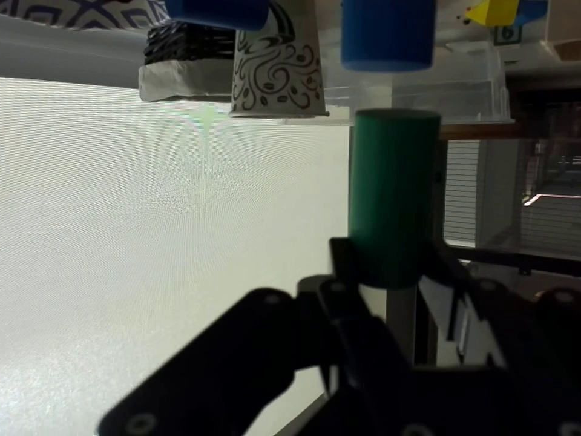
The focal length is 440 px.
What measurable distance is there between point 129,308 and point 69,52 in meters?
0.396

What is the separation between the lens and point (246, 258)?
3.057ft

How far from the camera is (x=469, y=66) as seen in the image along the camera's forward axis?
64.1cm

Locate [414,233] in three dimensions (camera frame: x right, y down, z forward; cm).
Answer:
(4.2, 0.5, 14.8)

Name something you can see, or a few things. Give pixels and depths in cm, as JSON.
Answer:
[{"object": "green block", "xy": [394, 188], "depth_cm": 14.3}, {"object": "blue block", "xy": [388, 37], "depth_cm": 13.1}]

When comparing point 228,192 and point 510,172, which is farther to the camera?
point 510,172

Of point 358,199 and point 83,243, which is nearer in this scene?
point 358,199

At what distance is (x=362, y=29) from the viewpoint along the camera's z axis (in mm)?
132

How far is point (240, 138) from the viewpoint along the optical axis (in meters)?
0.876

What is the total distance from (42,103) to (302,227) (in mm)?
609

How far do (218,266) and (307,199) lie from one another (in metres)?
0.297

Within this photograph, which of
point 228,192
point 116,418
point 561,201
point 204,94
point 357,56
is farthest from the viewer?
point 561,201

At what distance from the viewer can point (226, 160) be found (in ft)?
2.802

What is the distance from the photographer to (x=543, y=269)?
128.5 centimetres

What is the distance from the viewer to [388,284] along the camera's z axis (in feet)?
0.500

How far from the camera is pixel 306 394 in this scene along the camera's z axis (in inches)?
44.25

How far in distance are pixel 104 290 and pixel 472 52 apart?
0.647 metres

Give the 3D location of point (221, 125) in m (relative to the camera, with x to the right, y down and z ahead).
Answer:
(-0.129, -0.174, 0.834)
